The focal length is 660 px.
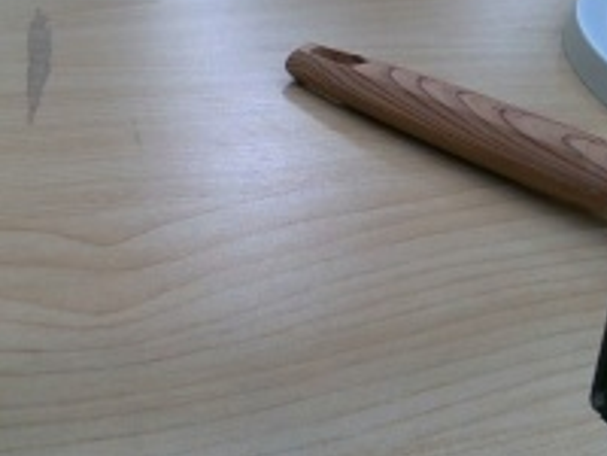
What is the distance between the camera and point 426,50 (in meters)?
0.280

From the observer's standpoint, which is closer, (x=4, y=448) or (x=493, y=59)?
(x=4, y=448)

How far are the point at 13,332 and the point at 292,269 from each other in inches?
2.85

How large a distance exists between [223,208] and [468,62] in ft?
0.444

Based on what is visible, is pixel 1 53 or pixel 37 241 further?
pixel 1 53

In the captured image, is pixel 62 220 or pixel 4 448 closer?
pixel 4 448

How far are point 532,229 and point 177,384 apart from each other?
113 mm

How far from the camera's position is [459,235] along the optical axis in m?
0.193

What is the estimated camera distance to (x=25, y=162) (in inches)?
7.74

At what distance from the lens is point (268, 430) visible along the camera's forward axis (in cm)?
13.7

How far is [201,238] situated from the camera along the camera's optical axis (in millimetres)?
180

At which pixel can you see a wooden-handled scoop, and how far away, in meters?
[499,132], 0.206 meters

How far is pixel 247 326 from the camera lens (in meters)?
0.158

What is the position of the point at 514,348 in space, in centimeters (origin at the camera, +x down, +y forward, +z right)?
(2.9, 16.4, 4.9)

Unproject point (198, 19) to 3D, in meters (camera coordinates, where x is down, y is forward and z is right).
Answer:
(-0.089, 0.284, -0.046)

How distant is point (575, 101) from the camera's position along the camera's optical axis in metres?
0.259

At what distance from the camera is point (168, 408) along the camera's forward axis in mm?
138

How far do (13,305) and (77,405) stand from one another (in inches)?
1.38
